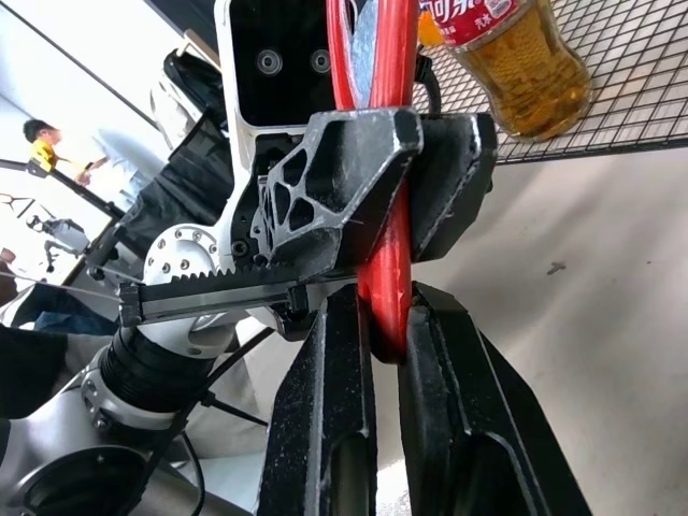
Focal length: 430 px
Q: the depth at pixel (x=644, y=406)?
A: 13.4 cm
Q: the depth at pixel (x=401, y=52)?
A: 7.1 cm
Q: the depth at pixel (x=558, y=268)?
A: 18.6 cm
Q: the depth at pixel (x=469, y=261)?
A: 22.8 cm
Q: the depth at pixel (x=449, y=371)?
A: 6.4 cm
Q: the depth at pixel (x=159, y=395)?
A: 23.4 cm
